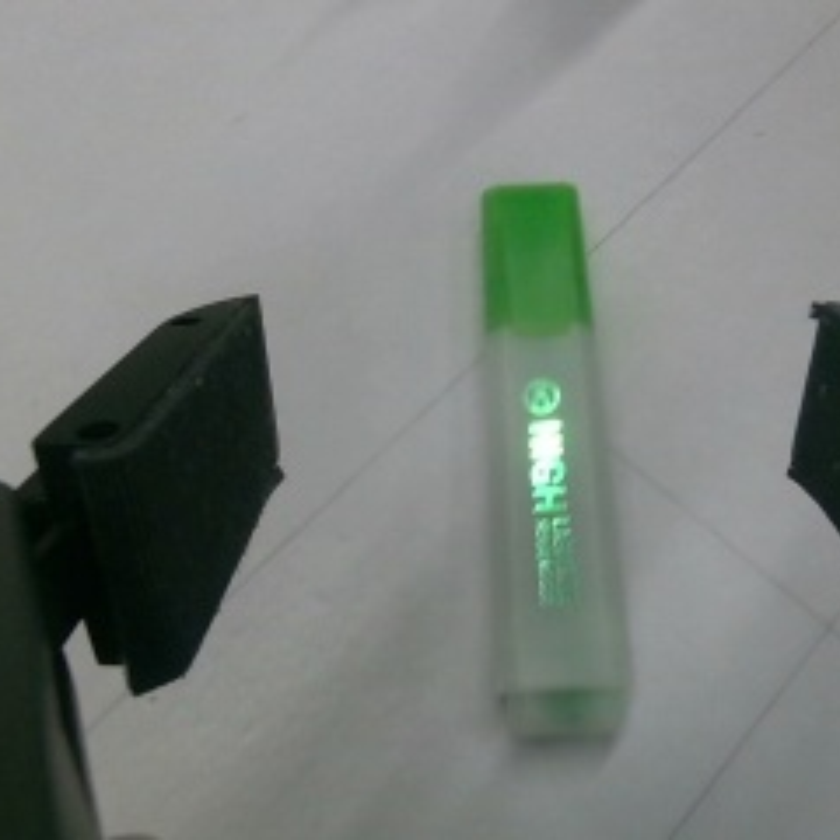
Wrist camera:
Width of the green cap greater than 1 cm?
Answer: yep
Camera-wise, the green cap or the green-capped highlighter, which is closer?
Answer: the green-capped highlighter
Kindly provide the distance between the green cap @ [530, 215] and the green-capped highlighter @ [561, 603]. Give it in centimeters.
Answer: 8.9 cm
